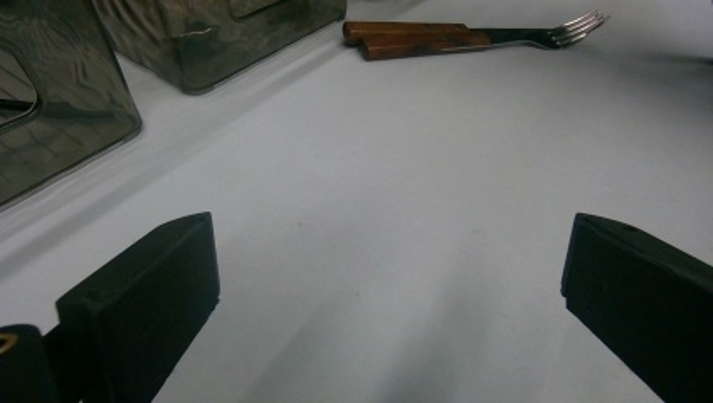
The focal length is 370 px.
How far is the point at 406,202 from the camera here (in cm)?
17.3

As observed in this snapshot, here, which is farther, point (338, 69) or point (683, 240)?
point (338, 69)

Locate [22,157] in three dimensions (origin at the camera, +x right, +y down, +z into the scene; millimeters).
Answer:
(-133, -18, 144)

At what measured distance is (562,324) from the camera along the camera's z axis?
0.141 meters

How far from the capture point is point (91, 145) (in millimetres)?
166

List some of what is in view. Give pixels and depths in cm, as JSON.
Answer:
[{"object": "fork", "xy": [538, 34], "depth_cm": 28.6}]

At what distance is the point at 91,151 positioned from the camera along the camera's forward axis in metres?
0.168

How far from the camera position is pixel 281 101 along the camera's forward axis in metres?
0.211

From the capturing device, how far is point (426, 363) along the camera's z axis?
0.416ft

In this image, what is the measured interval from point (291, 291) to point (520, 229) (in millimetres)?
108

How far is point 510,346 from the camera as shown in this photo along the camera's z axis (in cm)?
13.4

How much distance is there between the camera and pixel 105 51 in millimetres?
152

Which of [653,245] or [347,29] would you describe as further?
[347,29]

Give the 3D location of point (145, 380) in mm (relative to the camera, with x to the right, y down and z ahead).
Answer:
(-36, 30, 61)

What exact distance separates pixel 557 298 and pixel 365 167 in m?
0.103

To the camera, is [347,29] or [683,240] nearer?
[683,240]

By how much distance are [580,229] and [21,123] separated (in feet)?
0.622

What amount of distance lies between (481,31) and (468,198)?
16.6 cm
